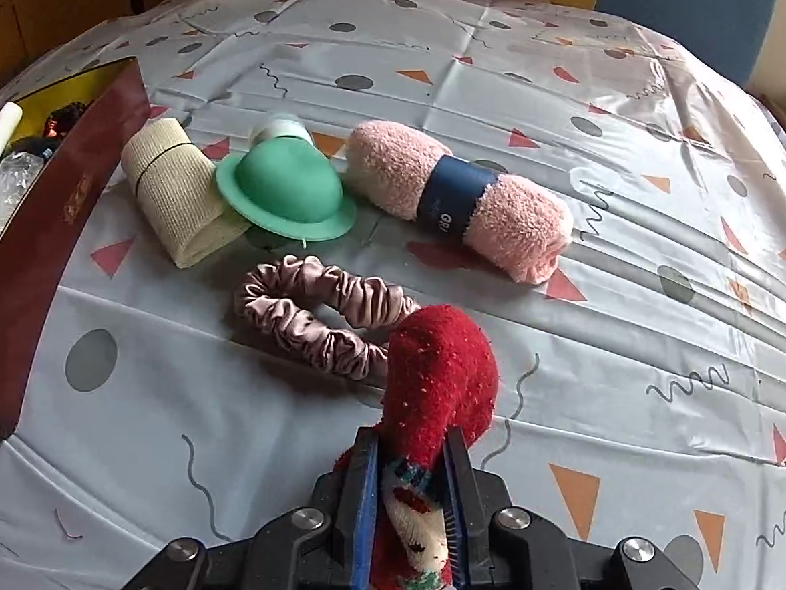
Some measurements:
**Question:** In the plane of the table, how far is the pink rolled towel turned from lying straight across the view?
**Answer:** 28°

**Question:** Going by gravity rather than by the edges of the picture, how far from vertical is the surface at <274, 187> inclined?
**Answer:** 68°

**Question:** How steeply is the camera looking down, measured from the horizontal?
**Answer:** 55°

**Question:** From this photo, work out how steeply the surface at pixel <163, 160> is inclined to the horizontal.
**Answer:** 9°

